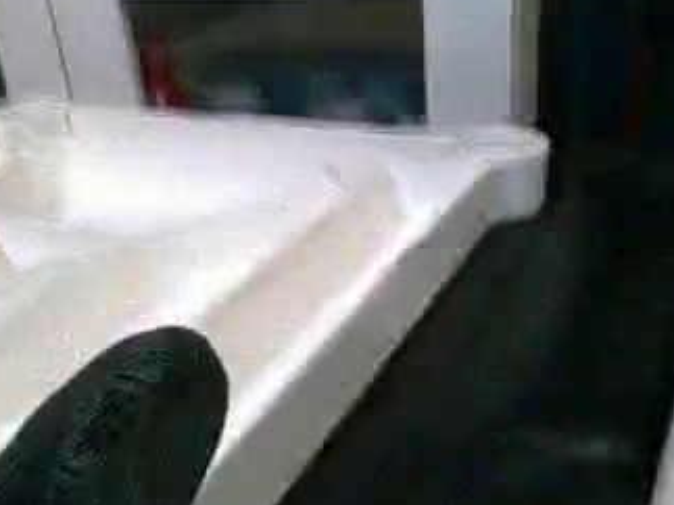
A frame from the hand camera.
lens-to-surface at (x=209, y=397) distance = 0.094 m.
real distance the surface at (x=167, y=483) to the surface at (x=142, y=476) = 0.005 m.
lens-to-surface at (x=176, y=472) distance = 0.086 m.
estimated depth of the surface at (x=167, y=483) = 0.085 m.
